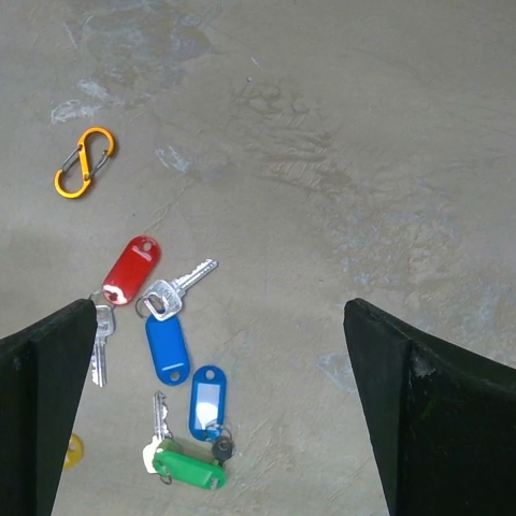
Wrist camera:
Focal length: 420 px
[request] Which of the image's two halves, right or left, should you print if you want the orange S-clip out of the print?
[reply] right
[request] If the camera pans left, does the orange S-clip leave the frame later or earlier than whatever is at the centre right now?
[reply] later
